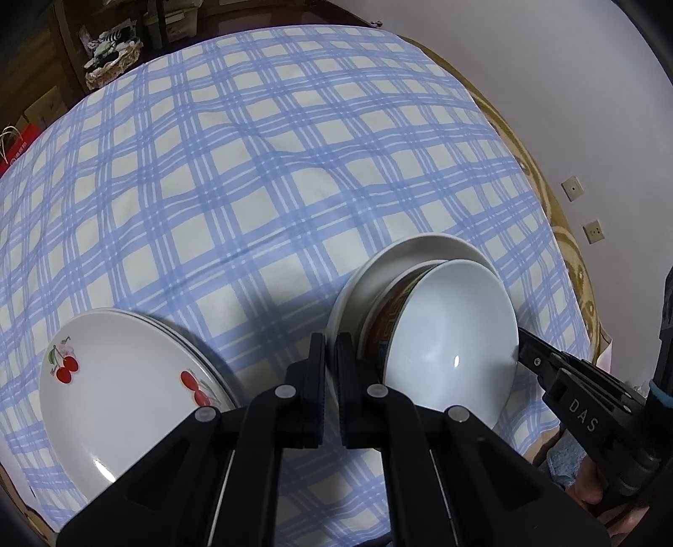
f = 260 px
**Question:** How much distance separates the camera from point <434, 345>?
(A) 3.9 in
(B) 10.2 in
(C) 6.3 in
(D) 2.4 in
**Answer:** C

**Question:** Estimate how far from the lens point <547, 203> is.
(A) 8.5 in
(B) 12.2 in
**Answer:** B

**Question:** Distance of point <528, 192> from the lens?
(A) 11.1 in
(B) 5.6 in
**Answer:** A

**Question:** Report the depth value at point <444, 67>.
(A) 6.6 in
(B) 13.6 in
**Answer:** B

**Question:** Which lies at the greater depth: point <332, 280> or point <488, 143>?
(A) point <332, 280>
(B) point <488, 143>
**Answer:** B

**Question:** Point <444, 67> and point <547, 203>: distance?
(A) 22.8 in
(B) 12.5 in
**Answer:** B

